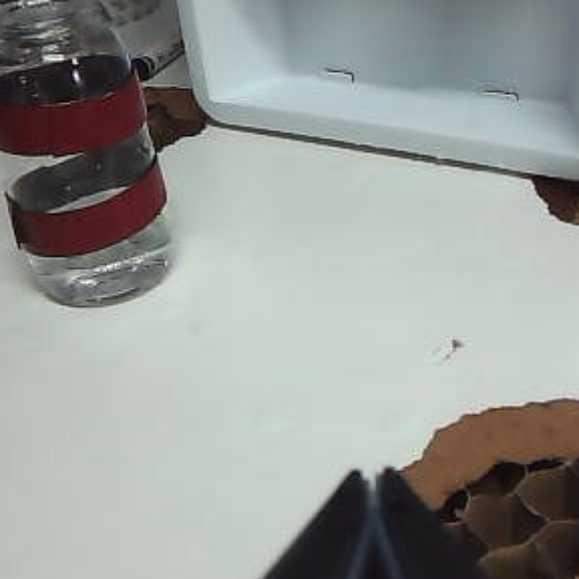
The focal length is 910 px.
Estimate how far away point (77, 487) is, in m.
0.31
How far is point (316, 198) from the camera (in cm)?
47.1
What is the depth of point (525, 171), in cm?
47.1
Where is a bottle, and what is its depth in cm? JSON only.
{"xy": [59, 95], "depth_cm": 34.9}
